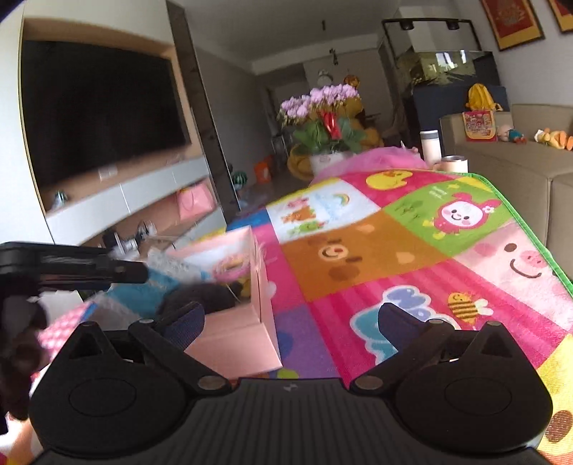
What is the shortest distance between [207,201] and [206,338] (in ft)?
7.461

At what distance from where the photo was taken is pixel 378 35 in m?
3.943

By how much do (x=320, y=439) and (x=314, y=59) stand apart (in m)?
5.962

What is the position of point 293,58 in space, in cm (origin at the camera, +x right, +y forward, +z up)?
(3.5, 463.7, 381.7)

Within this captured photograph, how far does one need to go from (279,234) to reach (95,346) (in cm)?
43.6

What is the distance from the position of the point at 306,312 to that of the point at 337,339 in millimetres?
56

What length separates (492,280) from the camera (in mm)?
237

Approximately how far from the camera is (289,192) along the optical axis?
125.78 inches

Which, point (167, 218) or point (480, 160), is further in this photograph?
point (167, 218)

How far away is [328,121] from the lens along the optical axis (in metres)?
1.165

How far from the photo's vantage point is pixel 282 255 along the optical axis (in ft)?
1.348

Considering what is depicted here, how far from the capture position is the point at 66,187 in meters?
1.077

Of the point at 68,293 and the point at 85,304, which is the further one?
the point at 68,293

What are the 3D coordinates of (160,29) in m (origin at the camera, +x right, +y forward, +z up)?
(-1.236, 1.683, 2.001)

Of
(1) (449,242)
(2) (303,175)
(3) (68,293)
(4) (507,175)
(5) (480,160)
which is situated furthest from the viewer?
(2) (303,175)

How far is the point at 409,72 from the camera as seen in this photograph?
1.953 metres

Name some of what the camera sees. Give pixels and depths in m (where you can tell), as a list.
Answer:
- white cup (430, 145): 0.764 m
- mat (393, 250): 0.353 m
- tape roll (454, 164): 0.651 m
- beige sofa (519, 171)

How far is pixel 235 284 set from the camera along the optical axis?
11.10 inches
